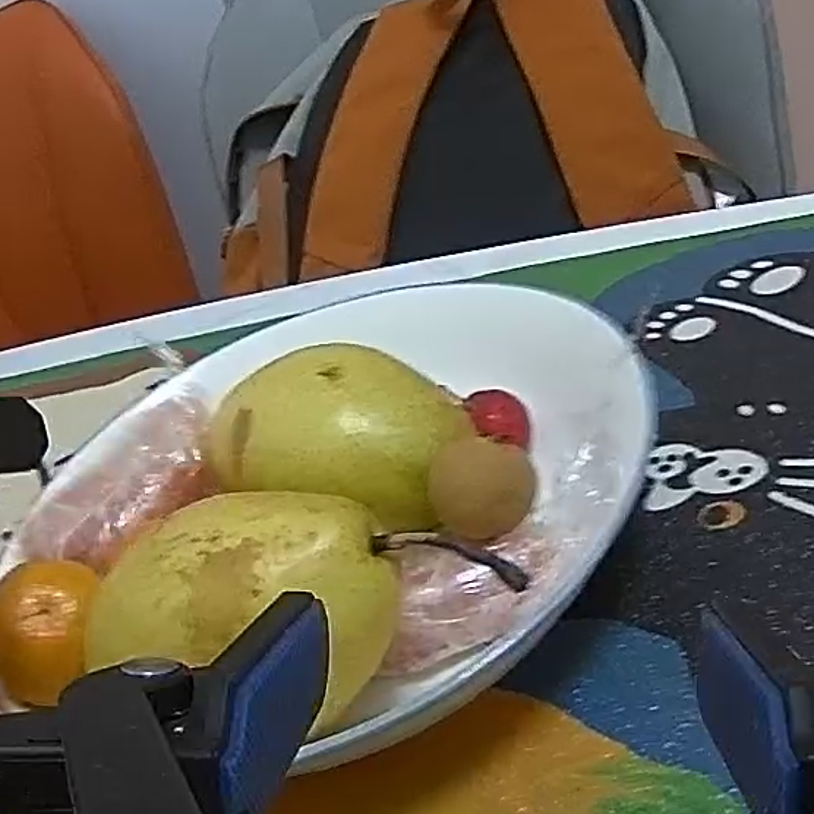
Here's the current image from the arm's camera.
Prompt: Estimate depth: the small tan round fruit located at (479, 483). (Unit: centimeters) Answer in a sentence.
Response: The range from the camera to the small tan round fruit located at (479, 483) is 26.3 cm.

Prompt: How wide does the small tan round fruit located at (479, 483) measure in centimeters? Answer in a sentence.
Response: The width across the small tan round fruit located at (479, 483) works out to 2.7 cm.

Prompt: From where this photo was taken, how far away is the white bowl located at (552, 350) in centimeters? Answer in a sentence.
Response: The camera sees the white bowl located at (552, 350) at a depth of 33.2 cm.

